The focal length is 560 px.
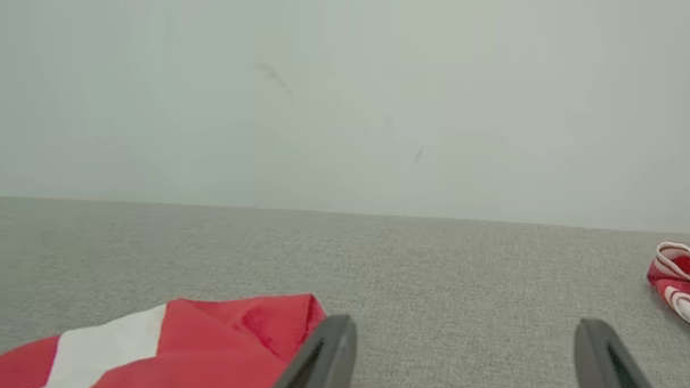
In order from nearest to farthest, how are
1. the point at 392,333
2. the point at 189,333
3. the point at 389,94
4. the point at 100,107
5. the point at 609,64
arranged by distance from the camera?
the point at 189,333
the point at 392,333
the point at 609,64
the point at 389,94
the point at 100,107

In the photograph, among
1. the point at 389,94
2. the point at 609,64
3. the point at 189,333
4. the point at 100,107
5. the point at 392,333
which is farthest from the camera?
the point at 100,107

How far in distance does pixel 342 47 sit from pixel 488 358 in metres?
0.433

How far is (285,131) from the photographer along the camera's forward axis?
0.673 m

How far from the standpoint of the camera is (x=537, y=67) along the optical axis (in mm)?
571

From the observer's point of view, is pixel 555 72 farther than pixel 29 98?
No

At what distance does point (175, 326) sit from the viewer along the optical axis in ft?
0.815

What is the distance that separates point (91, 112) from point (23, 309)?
42.7cm

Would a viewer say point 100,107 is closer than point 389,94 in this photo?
No

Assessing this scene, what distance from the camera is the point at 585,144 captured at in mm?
584

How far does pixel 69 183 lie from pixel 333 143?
342 millimetres

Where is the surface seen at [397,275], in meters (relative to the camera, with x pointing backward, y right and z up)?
(-0.342, 0.031, -0.050)

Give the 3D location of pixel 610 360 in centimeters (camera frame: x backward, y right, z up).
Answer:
(-8.6, 4.4, -2.8)

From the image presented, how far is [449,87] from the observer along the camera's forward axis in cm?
60.4

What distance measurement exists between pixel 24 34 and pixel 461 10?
482 mm

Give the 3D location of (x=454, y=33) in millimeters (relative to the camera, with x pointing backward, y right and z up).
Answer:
(-584, 111, 163)

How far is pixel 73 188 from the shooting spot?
30.56 inches

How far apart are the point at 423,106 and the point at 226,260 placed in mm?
317

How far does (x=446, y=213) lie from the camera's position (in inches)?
25.87

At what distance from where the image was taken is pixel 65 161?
0.763 meters

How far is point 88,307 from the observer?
340 millimetres

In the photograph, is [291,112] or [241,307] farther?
[291,112]

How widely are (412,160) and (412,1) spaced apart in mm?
166
